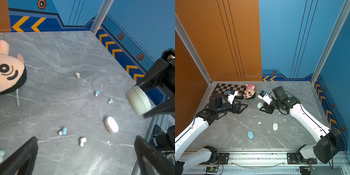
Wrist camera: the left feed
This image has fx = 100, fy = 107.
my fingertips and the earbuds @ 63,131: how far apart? I'd put it at 0.237 metres.
